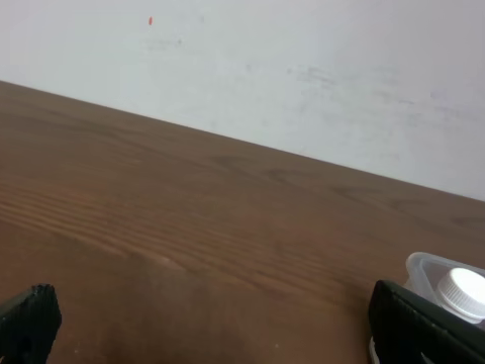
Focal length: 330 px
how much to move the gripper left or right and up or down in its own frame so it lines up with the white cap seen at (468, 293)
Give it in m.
0.17 m to the right, then 0.08 m down
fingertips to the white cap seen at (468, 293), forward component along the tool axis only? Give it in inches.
About 3 in
